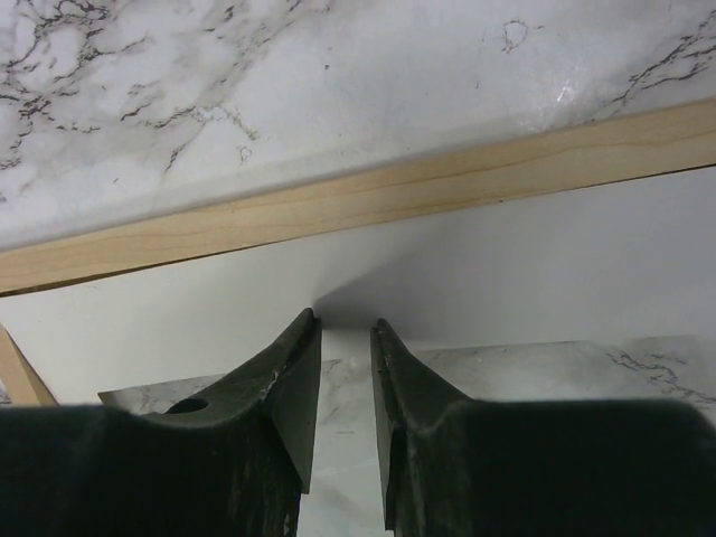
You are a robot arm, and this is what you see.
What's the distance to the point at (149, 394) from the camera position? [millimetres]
189 millimetres
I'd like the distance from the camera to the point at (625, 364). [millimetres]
141 millimetres
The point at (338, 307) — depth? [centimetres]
15.4 centimetres
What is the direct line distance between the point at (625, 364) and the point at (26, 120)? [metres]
0.230 metres
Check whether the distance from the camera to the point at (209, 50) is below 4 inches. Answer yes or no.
no
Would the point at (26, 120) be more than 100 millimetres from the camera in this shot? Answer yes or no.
yes
